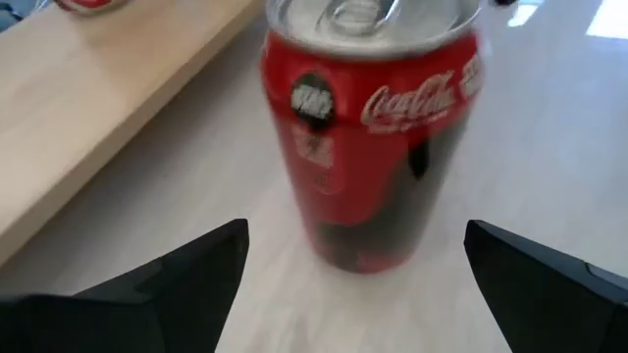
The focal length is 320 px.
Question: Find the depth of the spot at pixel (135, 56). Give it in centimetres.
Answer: 22.2 cm

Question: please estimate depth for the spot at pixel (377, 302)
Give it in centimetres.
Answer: 15.3 cm

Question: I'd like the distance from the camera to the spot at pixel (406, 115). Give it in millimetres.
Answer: 76 mm

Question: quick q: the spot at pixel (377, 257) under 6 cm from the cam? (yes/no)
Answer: No

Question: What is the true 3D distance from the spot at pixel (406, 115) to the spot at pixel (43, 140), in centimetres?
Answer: 20.5 cm

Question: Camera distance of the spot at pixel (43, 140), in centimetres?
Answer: 17.9 cm

